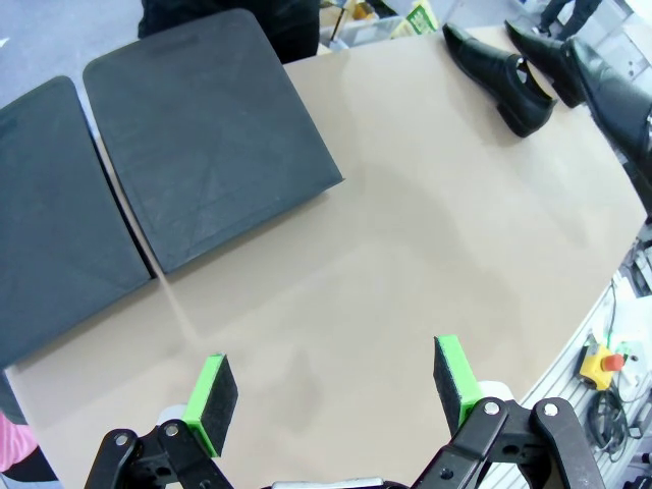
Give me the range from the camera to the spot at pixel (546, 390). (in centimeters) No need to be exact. Seen from the camera, the spot at pixel (546, 390) lies at a depth of 61 cm.
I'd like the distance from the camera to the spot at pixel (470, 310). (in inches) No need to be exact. Along the camera's viewing axis, the spot at pixel (470, 310) is 18 in out.
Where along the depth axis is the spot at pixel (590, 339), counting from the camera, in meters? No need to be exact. The camera is separated from the spot at pixel (590, 339) by 0.67 m.
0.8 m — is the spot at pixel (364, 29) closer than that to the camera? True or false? False.
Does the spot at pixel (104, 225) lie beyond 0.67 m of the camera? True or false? False.
